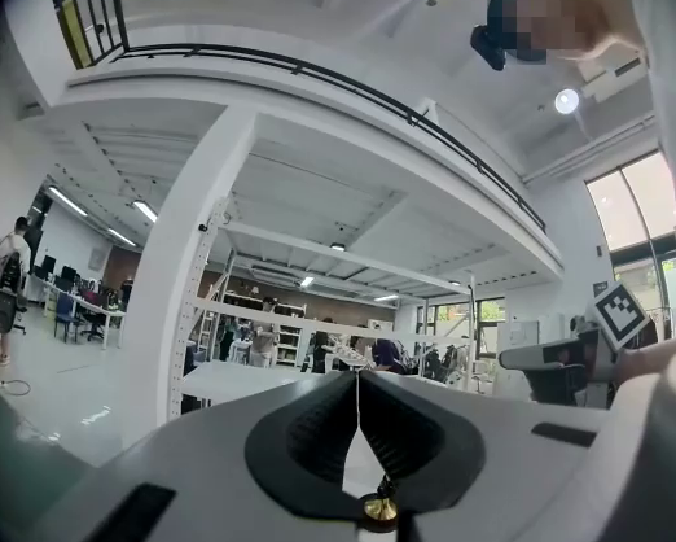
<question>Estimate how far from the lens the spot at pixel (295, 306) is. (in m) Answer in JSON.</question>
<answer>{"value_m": 5.55}</answer>
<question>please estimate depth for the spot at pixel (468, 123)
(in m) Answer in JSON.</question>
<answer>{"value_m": 2.69}</answer>
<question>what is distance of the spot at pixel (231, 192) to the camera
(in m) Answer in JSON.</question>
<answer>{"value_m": 2.38}</answer>
